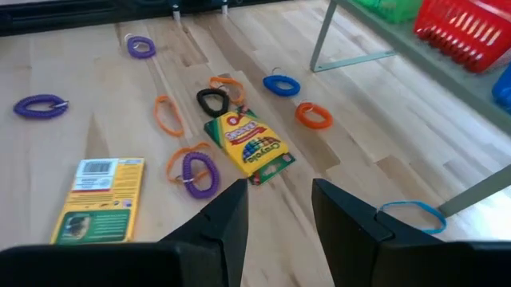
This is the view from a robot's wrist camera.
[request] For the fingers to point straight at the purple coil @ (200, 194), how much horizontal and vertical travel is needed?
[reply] Left 3.1 inches and down 4.0 inches.
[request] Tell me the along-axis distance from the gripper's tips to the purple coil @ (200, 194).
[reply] ~6.1 inches.
